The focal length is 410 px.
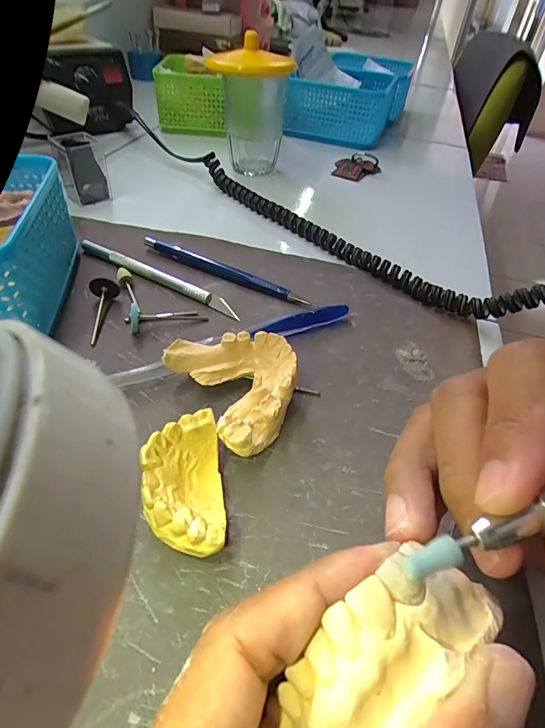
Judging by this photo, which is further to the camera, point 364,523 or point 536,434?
point 364,523

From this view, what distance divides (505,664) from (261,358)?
6.23 inches

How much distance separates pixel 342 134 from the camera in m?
0.520

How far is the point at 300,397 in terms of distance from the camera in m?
0.221

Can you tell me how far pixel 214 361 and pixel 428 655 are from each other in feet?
0.515

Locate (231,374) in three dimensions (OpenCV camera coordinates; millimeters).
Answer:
(-21, 5, 214)

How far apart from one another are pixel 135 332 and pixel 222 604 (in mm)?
157

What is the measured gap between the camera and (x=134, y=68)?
0.715 meters

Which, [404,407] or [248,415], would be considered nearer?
[248,415]

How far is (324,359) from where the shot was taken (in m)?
0.242

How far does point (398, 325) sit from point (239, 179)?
0.273m

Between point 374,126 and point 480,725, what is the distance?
0.562 meters

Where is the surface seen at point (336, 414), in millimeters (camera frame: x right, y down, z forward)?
(33, 26, 215)

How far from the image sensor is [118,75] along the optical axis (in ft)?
1.540

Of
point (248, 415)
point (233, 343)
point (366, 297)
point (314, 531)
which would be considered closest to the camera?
point (314, 531)

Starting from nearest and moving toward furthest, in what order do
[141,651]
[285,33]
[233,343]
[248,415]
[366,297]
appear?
1. [141,651]
2. [248,415]
3. [233,343]
4. [366,297]
5. [285,33]

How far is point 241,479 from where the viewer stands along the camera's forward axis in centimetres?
18.4

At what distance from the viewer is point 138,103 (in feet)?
2.456

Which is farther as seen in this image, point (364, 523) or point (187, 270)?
point (187, 270)

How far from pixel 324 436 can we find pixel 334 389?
33mm

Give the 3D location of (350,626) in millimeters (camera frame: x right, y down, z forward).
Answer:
(17, 56, 89)

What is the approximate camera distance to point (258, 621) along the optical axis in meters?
0.088

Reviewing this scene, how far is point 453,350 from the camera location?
10.15 inches
